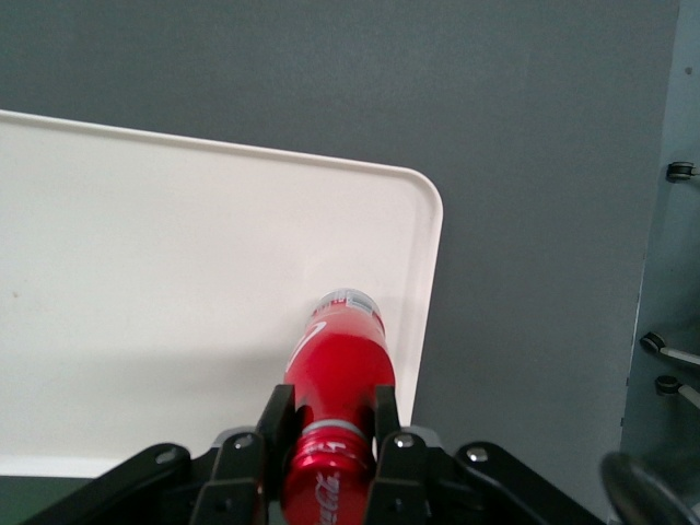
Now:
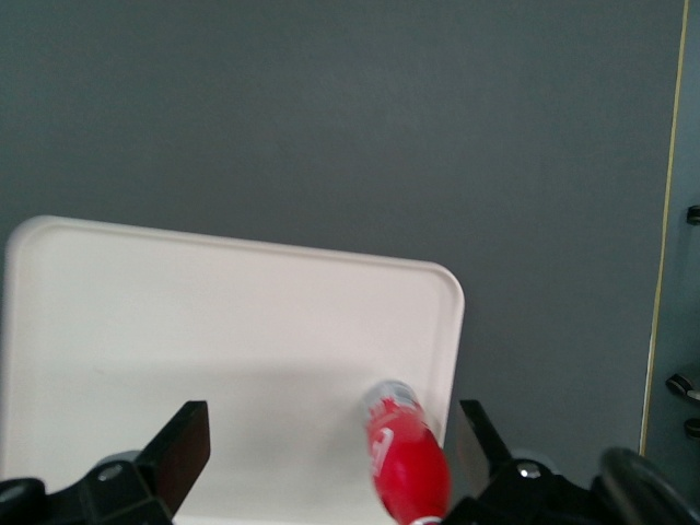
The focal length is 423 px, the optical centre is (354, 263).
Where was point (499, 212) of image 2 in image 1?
[484, 114]
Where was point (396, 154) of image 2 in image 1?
[369, 41]
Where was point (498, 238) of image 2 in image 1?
[482, 144]
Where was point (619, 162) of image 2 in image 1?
[617, 61]
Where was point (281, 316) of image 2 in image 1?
[238, 226]
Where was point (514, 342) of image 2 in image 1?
[497, 261]
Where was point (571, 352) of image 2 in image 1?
[557, 273]
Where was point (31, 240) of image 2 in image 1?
out of view
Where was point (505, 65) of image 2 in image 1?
out of view
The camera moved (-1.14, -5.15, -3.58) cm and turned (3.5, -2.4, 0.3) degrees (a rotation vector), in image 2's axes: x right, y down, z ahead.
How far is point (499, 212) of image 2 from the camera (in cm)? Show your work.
Match in image 1: (484, 114)
Lens distortion: small
With the camera's turn undone = (484, 114) rotated by (-3.5, 2.4, -0.3) degrees = (500, 140)
Shift in y = 140 − 212 = -72 px
Pixels from centre = 140 − 263 = -123 px
Depth = (focal length × move down − pixels from centre × move ahead) ÷ shift = (423 × (-5.15) − (-123) × (-3.58)) ÷ (-72) = (-2178.45 − 440.34) ÷ (-72) = -2618.79 ÷ (-72) = 36.4 cm
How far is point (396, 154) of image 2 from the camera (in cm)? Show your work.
Match in image 1: (369, 41)
Lens distortion: small
With the camera's turn undone = (369, 41) rotated by (-3.5, 2.4, -0.3) degrees = (385, 72)
Shift in y = 72 − 154 = -82 px
Pixels from centre = 72 − 263 = -191 px
Depth = (focal length × move down − pixels from centre × move ahead) ÷ shift = (423 × (-5.15) − (-191) × (-3.58)) ÷ (-82) = (-2178.45 − 683.78) ÷ (-82) = -2862.23 ÷ (-82) = 34.9 cm
